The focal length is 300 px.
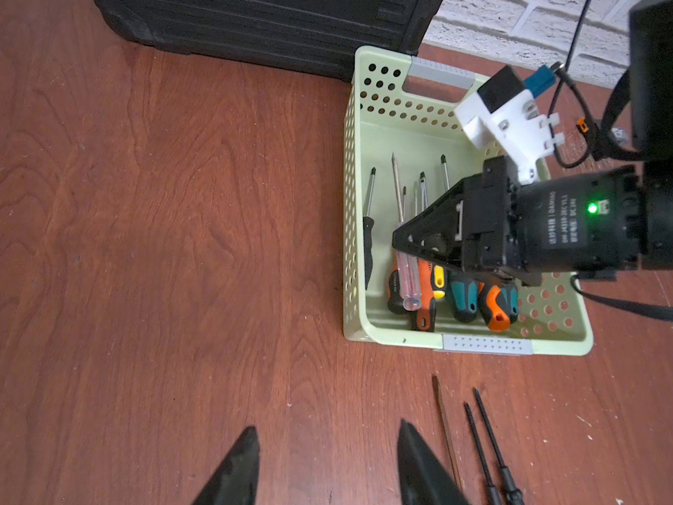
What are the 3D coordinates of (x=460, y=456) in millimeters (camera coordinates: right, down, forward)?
(116, 179, 275)

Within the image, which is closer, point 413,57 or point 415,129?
point 413,57

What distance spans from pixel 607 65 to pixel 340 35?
570 mm

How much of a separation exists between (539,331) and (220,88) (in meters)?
0.444

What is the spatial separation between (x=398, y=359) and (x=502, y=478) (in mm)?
135

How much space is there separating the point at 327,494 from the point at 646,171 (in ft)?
0.968

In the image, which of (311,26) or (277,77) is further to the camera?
(277,77)

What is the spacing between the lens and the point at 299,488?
0.238 m

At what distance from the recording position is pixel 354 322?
24.4 centimetres

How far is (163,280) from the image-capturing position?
0.276m

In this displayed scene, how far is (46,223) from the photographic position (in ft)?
0.892

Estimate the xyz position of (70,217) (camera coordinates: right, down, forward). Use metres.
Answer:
(-0.250, -0.030, 0.279)

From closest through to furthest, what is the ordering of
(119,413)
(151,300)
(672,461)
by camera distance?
(119,413)
(151,300)
(672,461)

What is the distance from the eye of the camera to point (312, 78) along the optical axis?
1.359 feet

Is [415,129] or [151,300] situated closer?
[151,300]

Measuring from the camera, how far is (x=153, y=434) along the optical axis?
23.1cm

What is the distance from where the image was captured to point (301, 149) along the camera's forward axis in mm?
366

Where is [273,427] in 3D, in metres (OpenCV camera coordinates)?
(-0.054, 0.140, 0.250)

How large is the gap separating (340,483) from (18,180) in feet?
1.290

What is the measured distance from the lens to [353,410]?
0.883ft

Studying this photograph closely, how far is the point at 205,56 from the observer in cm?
38.9

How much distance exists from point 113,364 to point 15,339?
77mm

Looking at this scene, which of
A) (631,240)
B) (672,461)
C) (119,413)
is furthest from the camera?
(672,461)
